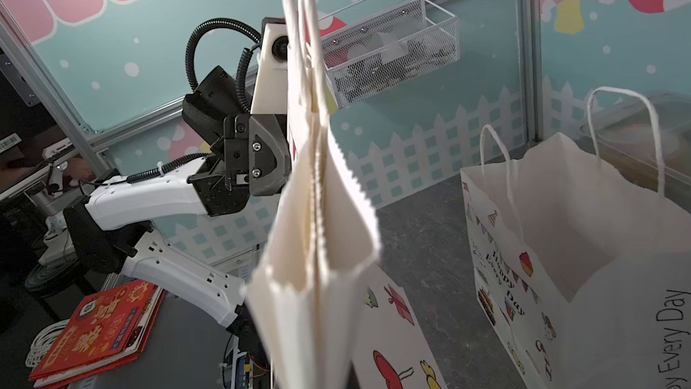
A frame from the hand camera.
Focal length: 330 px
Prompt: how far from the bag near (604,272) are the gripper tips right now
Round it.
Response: Around 32 cm.

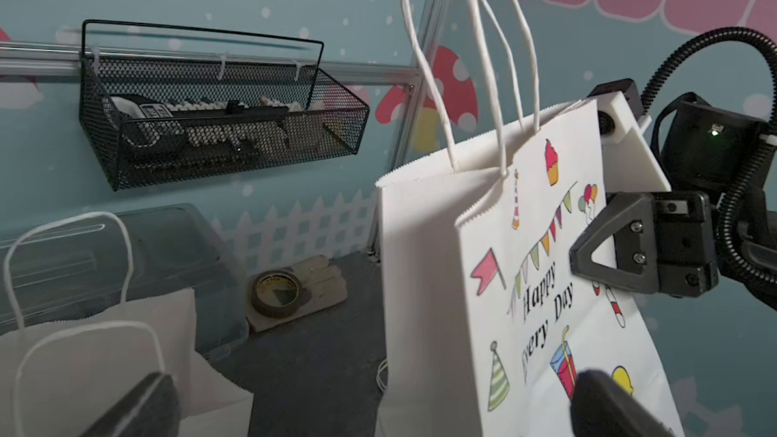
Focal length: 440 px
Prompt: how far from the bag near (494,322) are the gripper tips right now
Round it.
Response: Around 10 cm.

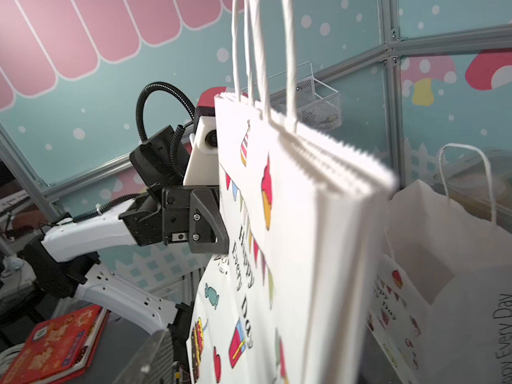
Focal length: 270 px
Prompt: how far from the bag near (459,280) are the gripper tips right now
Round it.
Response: Around 33 cm.

